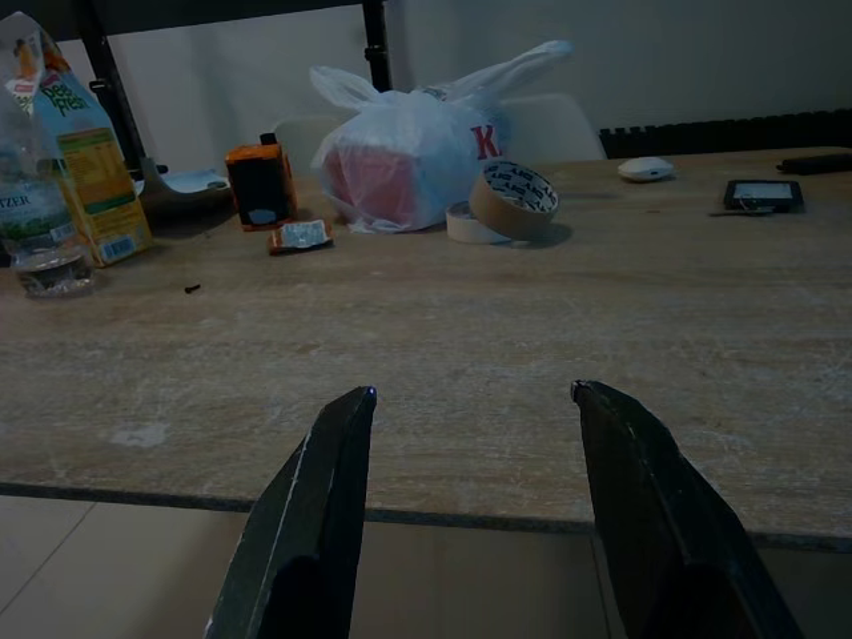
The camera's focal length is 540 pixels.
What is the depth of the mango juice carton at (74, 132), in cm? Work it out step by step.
Physical size: about 6.7 cm
Endpoints: (46, 148), (107, 116)
Apparent size = sqrt((107 - 46)^2 + (148 - 116)^2) = 69 px
Distance = focal length * physical size / apparent size = 540 * 6.7 / 69 = 52.4 cm
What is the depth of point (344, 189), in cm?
57.6
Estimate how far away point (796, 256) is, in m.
0.416
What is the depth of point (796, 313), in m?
0.339
